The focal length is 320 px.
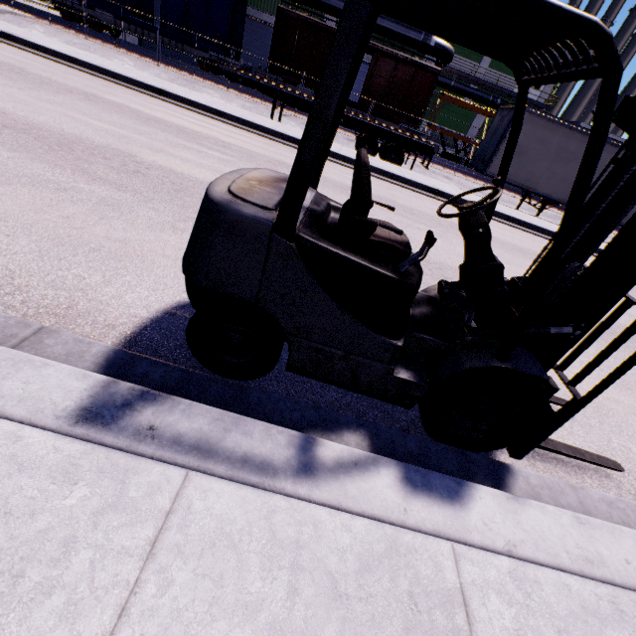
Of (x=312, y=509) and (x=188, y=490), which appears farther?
(x=312, y=509)

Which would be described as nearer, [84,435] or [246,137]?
[84,435]

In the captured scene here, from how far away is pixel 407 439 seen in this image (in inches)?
84.4

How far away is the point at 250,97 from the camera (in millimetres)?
19359

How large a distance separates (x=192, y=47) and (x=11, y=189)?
25.3 metres

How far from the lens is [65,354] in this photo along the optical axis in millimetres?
1882

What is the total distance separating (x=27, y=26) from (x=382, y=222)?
85.2 ft

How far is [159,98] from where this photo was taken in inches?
410

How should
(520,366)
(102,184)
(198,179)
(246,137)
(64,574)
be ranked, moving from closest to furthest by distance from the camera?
(64,574)
(520,366)
(102,184)
(198,179)
(246,137)

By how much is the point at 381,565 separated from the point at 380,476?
14.8 inches

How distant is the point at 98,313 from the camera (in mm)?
2309

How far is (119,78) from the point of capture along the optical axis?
10547 mm

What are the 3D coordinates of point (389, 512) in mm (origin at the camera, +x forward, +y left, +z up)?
(1483, -331, -906)

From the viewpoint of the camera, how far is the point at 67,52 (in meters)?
10.9

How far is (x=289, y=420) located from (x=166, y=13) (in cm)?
2927

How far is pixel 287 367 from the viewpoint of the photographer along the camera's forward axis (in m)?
2.07

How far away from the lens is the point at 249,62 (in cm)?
2584

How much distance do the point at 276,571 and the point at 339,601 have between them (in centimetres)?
26

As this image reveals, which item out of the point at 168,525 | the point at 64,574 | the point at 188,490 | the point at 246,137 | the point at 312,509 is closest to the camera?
the point at 64,574

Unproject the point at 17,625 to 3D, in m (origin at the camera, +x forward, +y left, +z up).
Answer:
(0.92, 0.87, -0.89)

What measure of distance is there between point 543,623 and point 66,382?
7.74 feet

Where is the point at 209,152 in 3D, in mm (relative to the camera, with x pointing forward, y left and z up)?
(6926, 2370, 3604)
